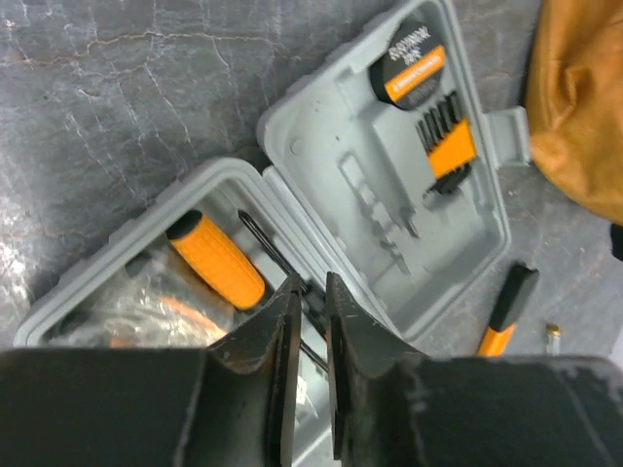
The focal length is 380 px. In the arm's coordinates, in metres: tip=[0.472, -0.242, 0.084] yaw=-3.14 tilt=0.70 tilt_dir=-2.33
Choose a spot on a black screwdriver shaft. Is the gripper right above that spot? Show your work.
Black screwdriver shaft: pixel (261, 238)
Where the gripper would land: (260, 241)
Offset right in the image ≈ 0.000 m
Offset up in the image ≈ 0.002 m
Image right, in the arm's axes = (cos(yaw), sin(yaw)) = (cos(-3.14), sin(-3.14)) = (-1.000, -0.002)
Image up, in the arm's axes = (-sin(yaw), cos(yaw)) = (0.002, -1.000)
Move = offset right * image right + offset up * image up = 0.000 * (-1.000, -0.002) + 0.002 * (0.002, -1.000) = (0.000, -0.002) m
New position = tip + move = (0.472, -0.242) + (0.000, -0.002) = (0.472, -0.244) m
Distance to move = sqrt(0.000^2 + (-0.002)^2) = 0.002 m
Lined up (within 0.02 m)? 0.002 < 0.02, so yes
